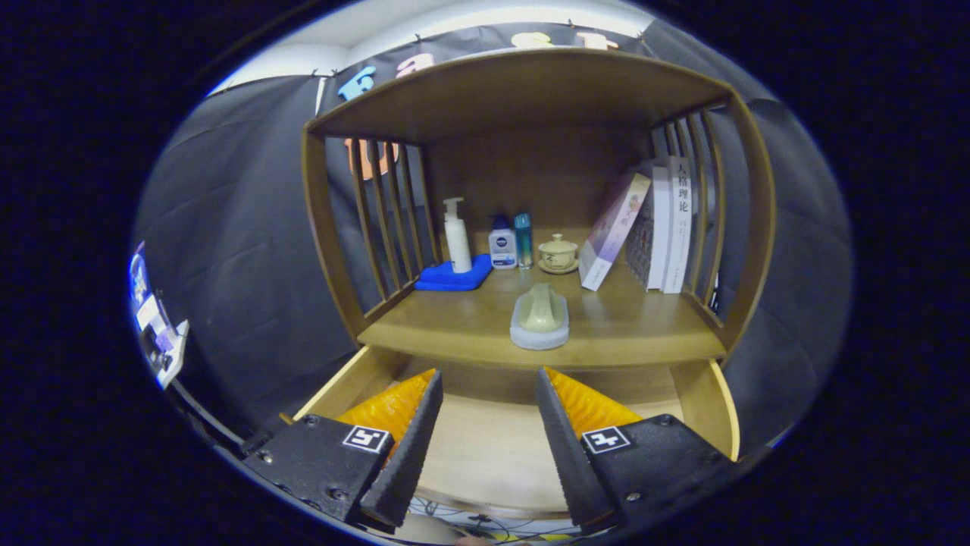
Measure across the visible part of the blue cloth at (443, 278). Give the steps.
Physical size ~ 16.6 cm
Edge pixels: (415, 285), (491, 268)
Size in the image = sqrt((491 - 415)**2 + (285 - 268)**2) = 78 px
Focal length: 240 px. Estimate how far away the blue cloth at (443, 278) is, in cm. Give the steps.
Distance from the camera = focal length * physical size / size in the image = 240 * 16.6 / 78 = 51.1 cm
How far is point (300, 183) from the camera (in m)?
0.790
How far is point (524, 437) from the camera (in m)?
0.257
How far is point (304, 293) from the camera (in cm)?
87.5
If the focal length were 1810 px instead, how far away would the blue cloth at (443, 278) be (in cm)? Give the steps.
Distance from the camera = focal length * physical size / size in the image = 1810 * 16.6 / 78 = 385.2 cm
